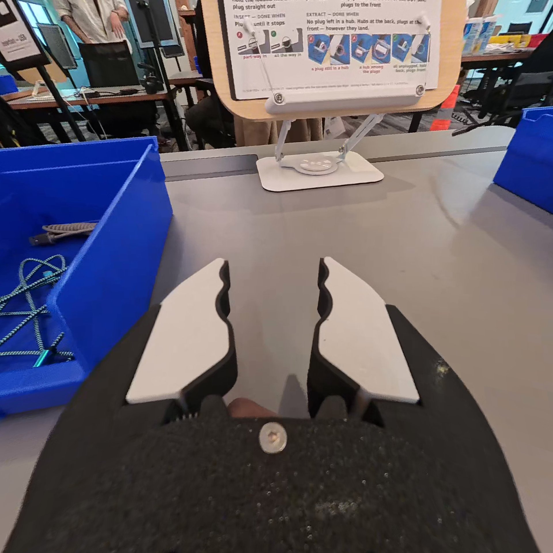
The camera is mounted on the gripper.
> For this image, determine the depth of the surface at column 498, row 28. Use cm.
I'd estimate 296.7 cm.
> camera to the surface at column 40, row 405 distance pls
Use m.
It's 0.142 m away.
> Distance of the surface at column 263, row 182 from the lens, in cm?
42.4 cm or so.
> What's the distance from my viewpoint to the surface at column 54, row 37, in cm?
Close to 222.3 cm.
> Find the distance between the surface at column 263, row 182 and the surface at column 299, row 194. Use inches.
Around 3.1 in, point to point.
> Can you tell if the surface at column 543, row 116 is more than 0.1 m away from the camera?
Yes.
